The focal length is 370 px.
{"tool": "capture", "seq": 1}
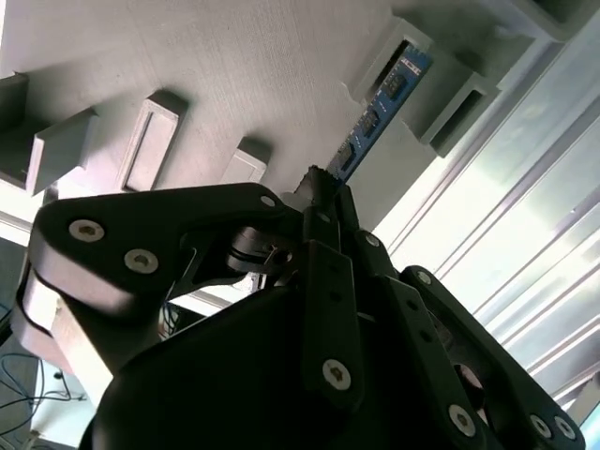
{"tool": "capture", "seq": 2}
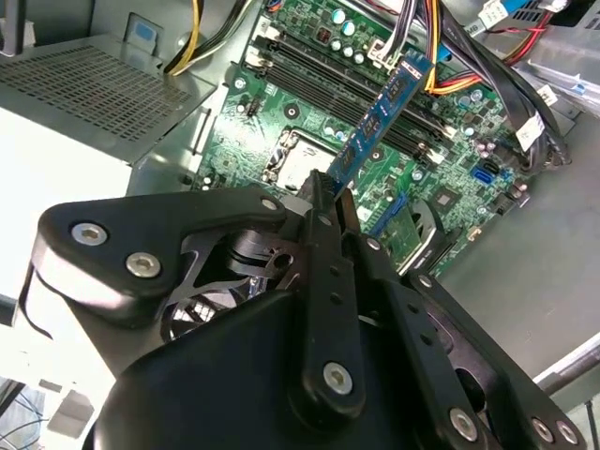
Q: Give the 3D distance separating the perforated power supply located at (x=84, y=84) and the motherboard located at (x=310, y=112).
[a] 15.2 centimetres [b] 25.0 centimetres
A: a
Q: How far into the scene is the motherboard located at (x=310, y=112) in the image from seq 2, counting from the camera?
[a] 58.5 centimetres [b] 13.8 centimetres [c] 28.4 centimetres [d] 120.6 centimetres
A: c
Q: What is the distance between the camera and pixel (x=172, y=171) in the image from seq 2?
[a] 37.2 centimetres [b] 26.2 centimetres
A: b
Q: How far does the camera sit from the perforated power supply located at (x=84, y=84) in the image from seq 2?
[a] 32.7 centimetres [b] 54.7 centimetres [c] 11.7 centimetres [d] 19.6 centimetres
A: d
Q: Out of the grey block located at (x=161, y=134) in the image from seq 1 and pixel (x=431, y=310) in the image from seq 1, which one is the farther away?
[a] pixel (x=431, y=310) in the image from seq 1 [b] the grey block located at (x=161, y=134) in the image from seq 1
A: b
